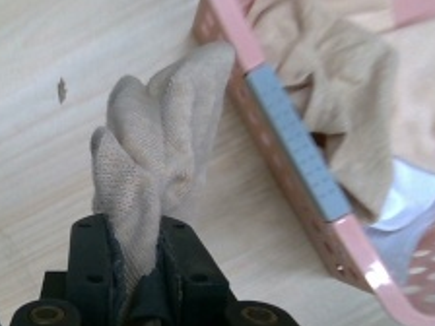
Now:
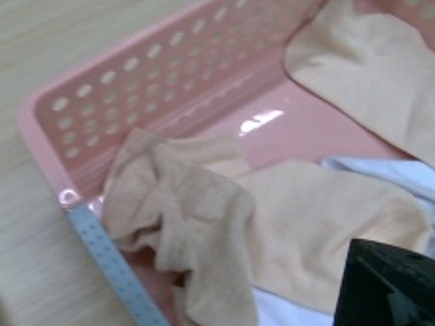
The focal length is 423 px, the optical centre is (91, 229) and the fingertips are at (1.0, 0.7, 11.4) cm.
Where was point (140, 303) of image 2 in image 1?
[313, 164]
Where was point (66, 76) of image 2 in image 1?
out of view
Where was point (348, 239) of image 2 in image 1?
out of view
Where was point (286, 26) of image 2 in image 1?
out of view
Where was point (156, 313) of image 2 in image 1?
[325, 173]
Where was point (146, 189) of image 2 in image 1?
[287, 42]
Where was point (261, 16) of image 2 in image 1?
out of view
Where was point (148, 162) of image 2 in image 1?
[291, 10]
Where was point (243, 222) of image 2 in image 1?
[389, 85]
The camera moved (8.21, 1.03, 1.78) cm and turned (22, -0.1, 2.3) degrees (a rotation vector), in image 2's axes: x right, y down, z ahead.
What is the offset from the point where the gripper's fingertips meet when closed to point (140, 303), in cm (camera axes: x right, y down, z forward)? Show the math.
In image 1: (313, 164)
Lens distortion: small
Corrected for the turn = (313, 164) rotated by (-22, 0.1, -2.3) degrees = (317, 320)
Parallax in x = 317 - 140 = 177 px
Pixels from centre = 317 - 91 = 226 px
Depth = (focal length * move right - pixels from centre * move ahead) / parallax = (423 * 8.21 - 226 * 1.78) / 177 = (3472.83 - 402.28) / 177 = 3070.55 / 177 = 17.3 cm
Right of the camera = (x - centre x) * depth / focal length = (140 - 91) * 17.3 / 423 = 2.0 cm
Down from the camera = (y - centre y) * depth / focal length = (303 - 229) * 17.3 / 423 = 3.0 cm
Offset = (right, down, depth) - fingertips = (2.0, 3.0, 17.3) - (1.0, 0.7, 11.4) = (1.0, 2.3, 5.9) cm
Would closing now pinch that exact spot? no
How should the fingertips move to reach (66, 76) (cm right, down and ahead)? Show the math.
In image 1: out of view, so can't triangulate
Depth by eye: about 21.3 cm
Right of the camera = (x - centre x) * depth / focal length = (66 - 91) * 21.3 / 423 = -1.3 cm
Down from the camera = (y - centre y) * depth / focal length = (76 - 229) * 21.3 / 423 = -7.7 cm
Offset = (right, down, depth) - fingertips = (-1.3, -7.7, 21.3) - (1.0, 0.7, 11.4) = (-2.3, -8.4, 9.9) cm
Would closing now pinch that exact spot? no
